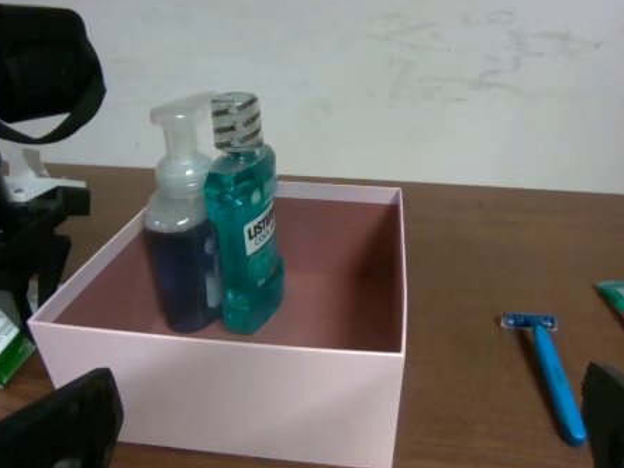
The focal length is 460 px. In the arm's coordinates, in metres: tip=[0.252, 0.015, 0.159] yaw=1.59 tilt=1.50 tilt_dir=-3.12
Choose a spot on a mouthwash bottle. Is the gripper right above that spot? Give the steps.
Mouthwash bottle: at (241, 179)
Spot straight below the gripper: below the picture
Error right in the picture ≈ -0.066 m
Error up in the picture ≈ 0.211 m
Picture right, in the arm's axes = (cos(yaw), sin(yaw)) = (cos(1.59), sin(1.59)) = (-0.019, 1.000)
Picture up, in the arm's axes = (-sin(yaw), cos(yaw)) = (-1.000, -0.019)
Move = error right × picture right + error up × picture up = -0.066 × (-0.019, 1.000) + 0.211 × (-1.000, -0.019) = (-0.210, -0.070) m
New position = tip + move = (0.252, 0.015) + (-0.210, -0.070) = (0.042, -0.055) m
Length of the move = √((-0.210)² + (-0.070)²) = 0.221 m
Lined up (within 0.02 m)? 0.221 ≥ 0.02, so no
